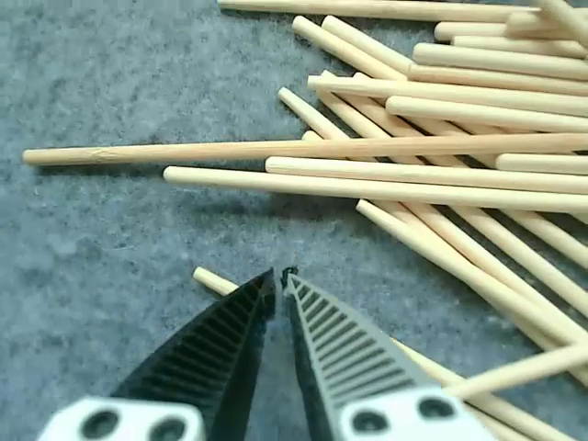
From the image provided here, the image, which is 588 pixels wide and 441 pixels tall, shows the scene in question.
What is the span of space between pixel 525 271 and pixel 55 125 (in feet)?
0.54

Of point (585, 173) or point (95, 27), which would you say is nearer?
point (585, 173)

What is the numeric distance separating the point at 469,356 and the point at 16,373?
15.0 cm

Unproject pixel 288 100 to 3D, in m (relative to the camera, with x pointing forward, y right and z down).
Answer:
(0.138, -0.001, -0.040)

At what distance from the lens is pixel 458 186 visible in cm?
12.5

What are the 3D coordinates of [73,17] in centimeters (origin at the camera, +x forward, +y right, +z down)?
(15.2, -8.0, -7.4)

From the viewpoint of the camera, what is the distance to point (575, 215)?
12.7 cm

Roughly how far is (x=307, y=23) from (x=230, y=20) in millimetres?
28

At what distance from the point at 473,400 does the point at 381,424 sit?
6.5 cm

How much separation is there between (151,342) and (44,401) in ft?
0.14

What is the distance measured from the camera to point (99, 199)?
0.14 meters

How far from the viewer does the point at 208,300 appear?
13.8 centimetres

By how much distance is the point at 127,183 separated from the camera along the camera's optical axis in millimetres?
143

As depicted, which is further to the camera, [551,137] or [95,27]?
[95,27]

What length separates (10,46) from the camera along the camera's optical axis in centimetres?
15.3

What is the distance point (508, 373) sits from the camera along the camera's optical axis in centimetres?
11.1

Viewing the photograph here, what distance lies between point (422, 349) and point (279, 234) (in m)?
0.06

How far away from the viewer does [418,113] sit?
0.418 ft

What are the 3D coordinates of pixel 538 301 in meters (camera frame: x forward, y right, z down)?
(0.122, 0.072, 0.024)

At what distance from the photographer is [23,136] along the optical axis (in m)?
0.15

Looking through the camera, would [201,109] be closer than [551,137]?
No
